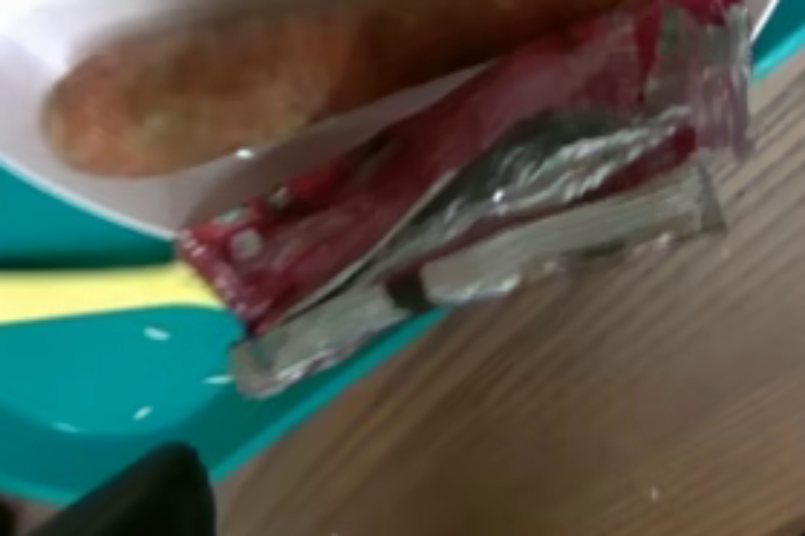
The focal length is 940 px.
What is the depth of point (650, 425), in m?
0.300
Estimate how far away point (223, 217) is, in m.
0.202
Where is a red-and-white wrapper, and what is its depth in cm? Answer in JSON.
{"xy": [535, 177], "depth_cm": 15.6}
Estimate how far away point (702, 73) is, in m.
0.160
